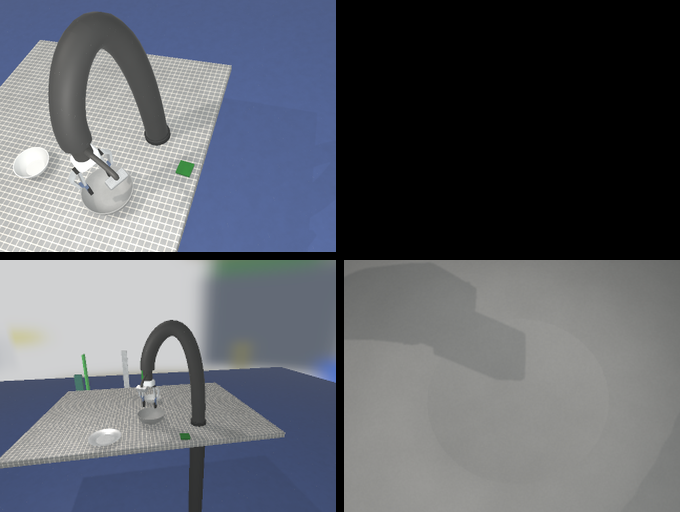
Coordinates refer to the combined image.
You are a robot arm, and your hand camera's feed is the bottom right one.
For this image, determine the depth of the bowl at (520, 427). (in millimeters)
243
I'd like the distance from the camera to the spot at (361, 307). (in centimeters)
20.7
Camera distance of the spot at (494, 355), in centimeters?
23.2
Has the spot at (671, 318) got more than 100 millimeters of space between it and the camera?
yes
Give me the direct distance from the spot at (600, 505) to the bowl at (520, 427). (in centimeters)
4.2
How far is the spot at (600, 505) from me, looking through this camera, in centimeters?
25.1
